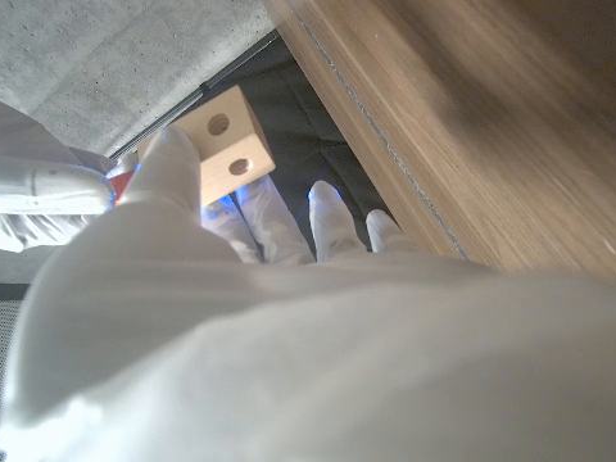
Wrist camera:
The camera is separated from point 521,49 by 4.9 in.
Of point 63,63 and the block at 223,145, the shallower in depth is the block at 223,145.
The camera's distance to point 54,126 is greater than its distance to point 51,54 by 5.3 in.
